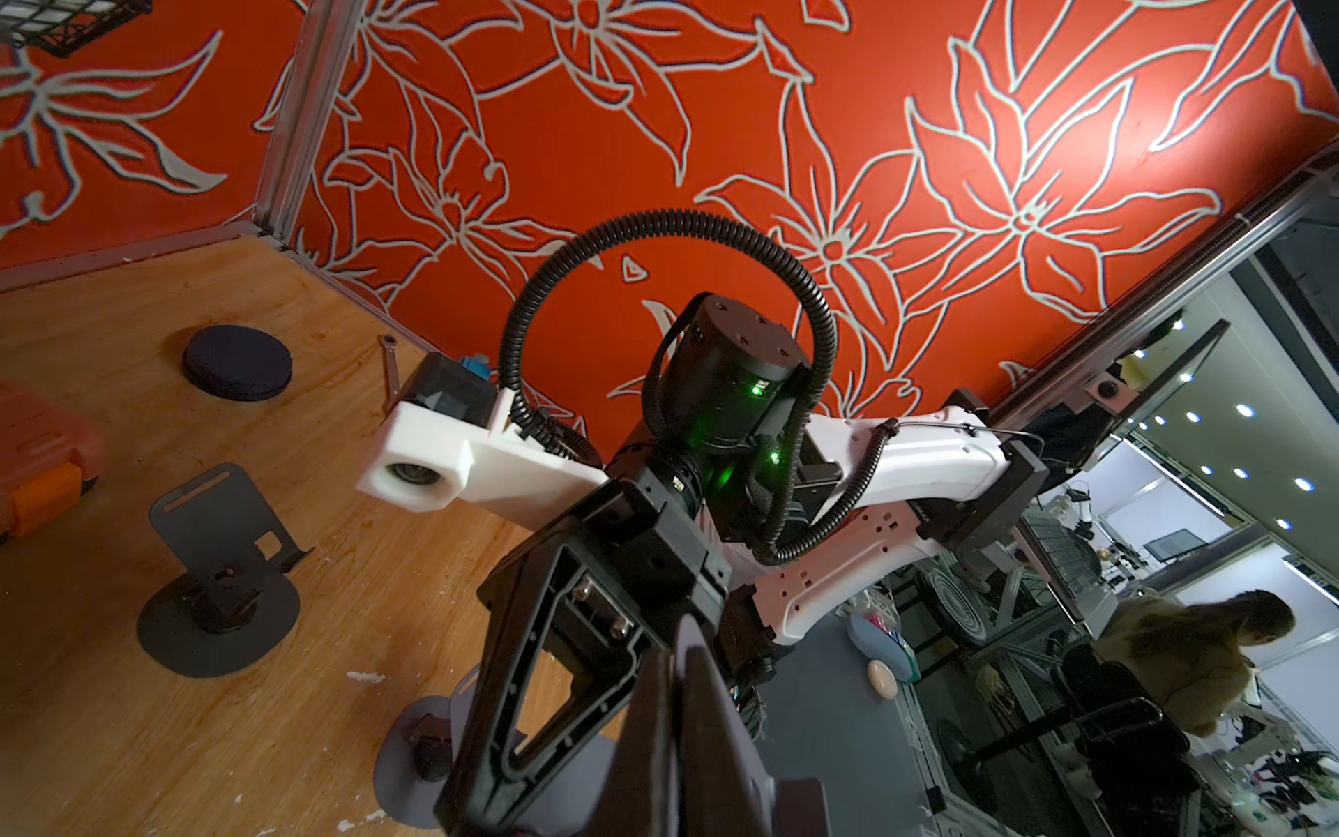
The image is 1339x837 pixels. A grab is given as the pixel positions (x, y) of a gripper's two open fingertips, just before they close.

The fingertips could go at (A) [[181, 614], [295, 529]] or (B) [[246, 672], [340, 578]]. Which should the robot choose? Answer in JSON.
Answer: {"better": "A", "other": "misses"}

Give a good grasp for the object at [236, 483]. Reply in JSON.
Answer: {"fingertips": [[157, 587], [284, 511]]}

